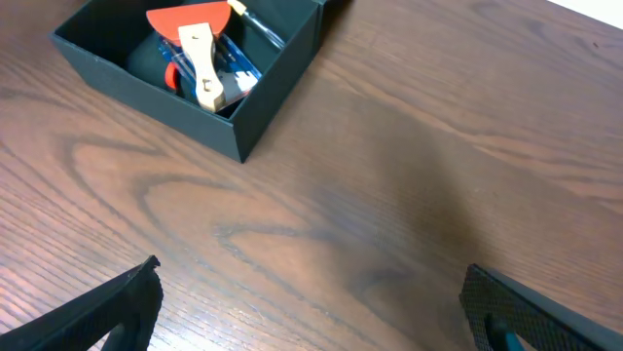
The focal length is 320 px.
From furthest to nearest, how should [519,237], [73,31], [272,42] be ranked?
[272,42], [519,237], [73,31]

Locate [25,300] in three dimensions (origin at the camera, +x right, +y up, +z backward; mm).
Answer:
(-241, -108, -268)

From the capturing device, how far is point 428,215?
336 millimetres

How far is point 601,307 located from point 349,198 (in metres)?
0.273

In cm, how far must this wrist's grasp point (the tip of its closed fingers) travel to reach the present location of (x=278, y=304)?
21.1

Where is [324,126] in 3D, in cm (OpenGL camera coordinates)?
(1.9, 5.6, -36.9)

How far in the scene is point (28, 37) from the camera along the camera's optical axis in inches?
14.82

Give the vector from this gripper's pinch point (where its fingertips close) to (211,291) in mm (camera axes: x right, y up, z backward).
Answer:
(-88, -71, -191)

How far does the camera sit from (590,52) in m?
0.468

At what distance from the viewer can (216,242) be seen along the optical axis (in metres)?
0.303

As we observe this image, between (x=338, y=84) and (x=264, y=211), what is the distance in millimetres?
187

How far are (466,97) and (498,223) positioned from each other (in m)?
0.168

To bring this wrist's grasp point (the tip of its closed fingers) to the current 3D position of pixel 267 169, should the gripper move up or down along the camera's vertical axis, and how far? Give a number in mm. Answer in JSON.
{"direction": "up", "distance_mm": 40}

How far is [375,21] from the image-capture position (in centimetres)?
44.9

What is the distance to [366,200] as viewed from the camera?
1.104ft

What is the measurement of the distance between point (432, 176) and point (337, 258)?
14.5cm

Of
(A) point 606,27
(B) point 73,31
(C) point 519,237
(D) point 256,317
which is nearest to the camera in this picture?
(D) point 256,317

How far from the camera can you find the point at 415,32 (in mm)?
448

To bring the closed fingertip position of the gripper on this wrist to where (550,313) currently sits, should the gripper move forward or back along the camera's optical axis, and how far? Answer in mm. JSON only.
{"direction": "back", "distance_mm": 28}

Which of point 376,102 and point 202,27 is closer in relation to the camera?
point 202,27

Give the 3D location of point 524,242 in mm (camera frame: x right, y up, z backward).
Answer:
(231, -73, -335)

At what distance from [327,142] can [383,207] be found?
94mm

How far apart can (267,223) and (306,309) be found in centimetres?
8.8

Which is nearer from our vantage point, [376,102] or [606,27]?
[376,102]

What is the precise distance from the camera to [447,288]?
308mm

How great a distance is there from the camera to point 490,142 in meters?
0.383

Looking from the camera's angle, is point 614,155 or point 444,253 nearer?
point 444,253
